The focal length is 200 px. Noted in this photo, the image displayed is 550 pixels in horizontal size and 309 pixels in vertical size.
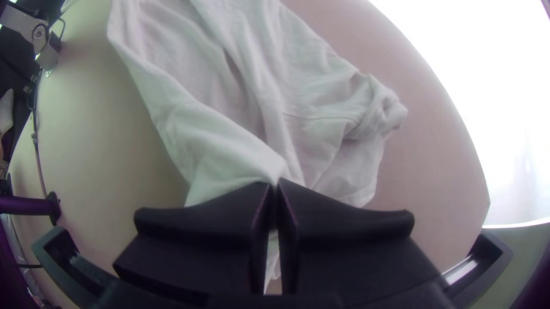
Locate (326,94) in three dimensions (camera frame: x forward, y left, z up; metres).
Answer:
(0.205, -0.055, 0.040)

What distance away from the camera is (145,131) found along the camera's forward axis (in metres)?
0.20

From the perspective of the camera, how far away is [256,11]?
26.7cm

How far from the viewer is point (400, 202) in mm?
219

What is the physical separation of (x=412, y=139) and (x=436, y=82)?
0.17 metres

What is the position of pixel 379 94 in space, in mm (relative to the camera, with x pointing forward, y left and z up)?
(182, -108, 38)

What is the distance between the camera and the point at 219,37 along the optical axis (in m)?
0.24

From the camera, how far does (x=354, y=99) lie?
19.4 cm

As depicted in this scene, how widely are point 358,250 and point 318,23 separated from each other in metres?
0.32

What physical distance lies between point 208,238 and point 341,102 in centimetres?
19.0

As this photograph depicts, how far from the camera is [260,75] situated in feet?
0.73

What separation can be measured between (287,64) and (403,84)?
0.20 meters

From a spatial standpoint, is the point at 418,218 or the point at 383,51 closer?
the point at 418,218

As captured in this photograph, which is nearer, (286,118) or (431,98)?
(286,118)

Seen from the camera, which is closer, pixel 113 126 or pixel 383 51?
pixel 113 126

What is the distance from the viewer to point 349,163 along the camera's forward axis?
190 millimetres

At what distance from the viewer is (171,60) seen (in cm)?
22.8

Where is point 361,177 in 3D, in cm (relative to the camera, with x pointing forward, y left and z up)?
(19.0, -9.0, -4.8)

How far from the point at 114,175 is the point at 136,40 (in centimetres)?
18.1

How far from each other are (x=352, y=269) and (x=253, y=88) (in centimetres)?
20.4

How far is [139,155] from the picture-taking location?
0.19 m
